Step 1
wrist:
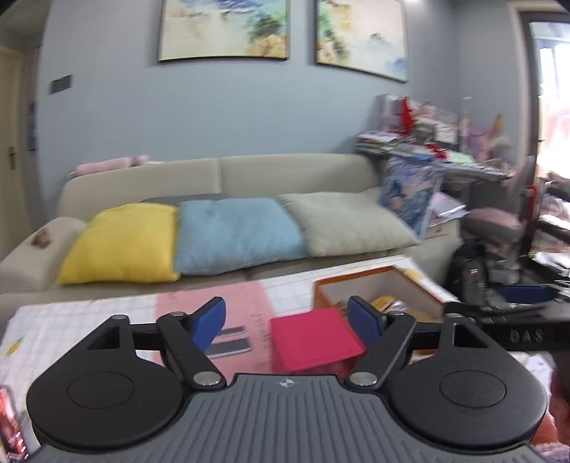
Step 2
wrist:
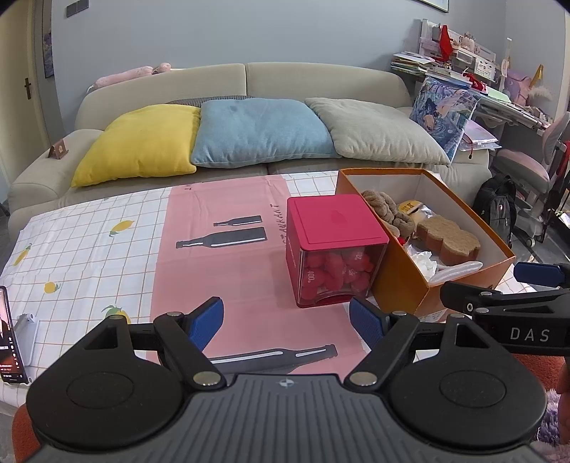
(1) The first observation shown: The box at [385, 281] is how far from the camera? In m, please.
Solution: 0.59 m
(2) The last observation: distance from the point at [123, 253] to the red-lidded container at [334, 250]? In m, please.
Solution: 0.41 m
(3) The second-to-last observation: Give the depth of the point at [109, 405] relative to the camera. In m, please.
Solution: 0.04 m
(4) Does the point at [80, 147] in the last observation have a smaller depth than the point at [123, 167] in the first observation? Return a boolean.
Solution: true
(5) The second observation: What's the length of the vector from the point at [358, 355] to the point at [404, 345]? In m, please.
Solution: 0.28 m
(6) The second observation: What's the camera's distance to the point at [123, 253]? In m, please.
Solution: 0.45 m
